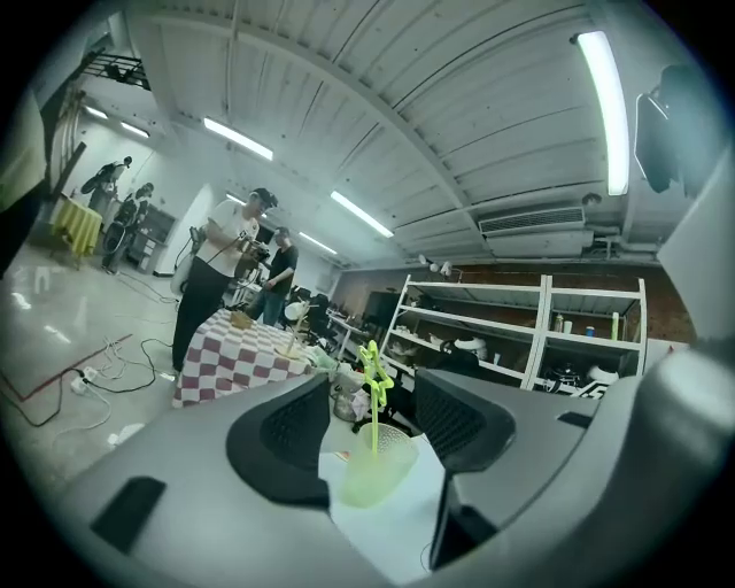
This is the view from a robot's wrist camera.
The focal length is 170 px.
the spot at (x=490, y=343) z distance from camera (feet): 7
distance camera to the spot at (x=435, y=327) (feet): 9
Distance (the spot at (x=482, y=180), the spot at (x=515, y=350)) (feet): 7
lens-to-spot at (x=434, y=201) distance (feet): 8
